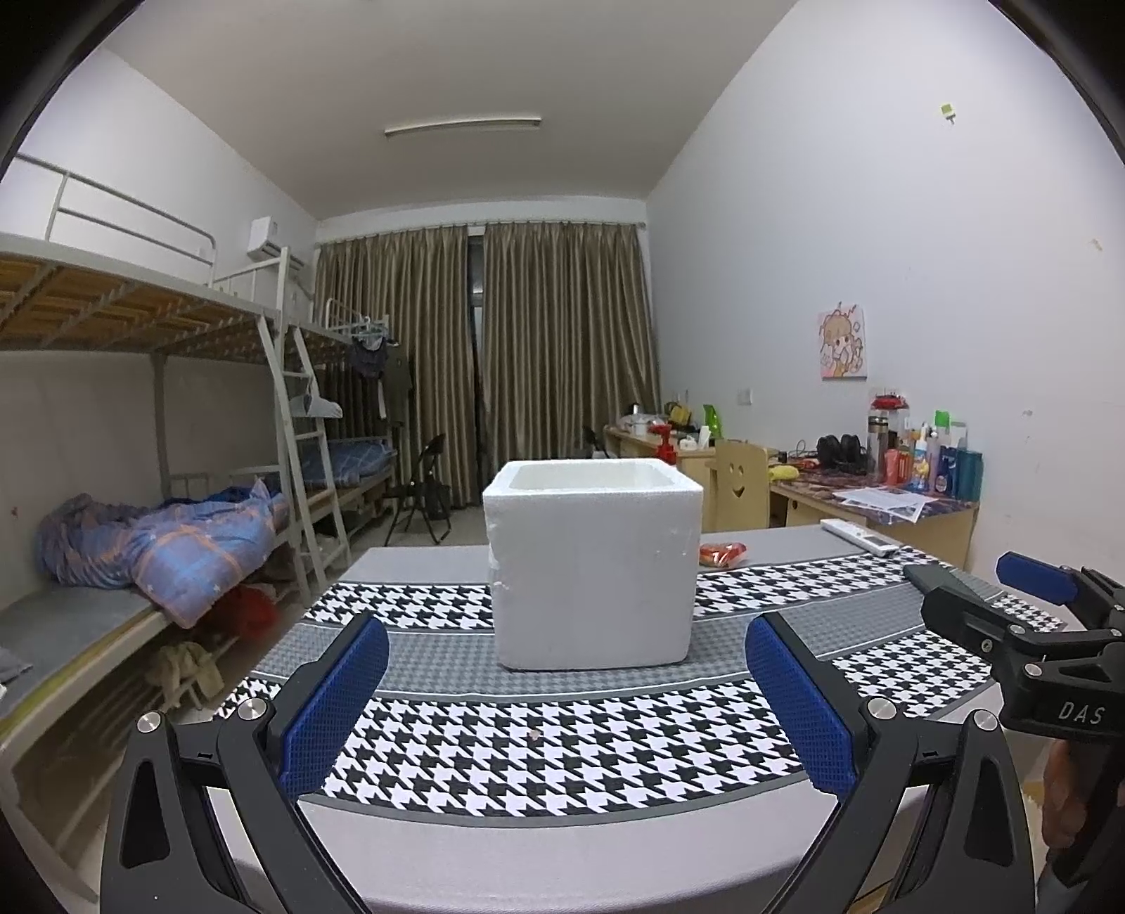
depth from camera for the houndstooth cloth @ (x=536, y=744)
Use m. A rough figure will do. 0.27 metres
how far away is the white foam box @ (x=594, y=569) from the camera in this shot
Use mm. 337 millimetres
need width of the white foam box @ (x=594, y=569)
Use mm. 168 millimetres
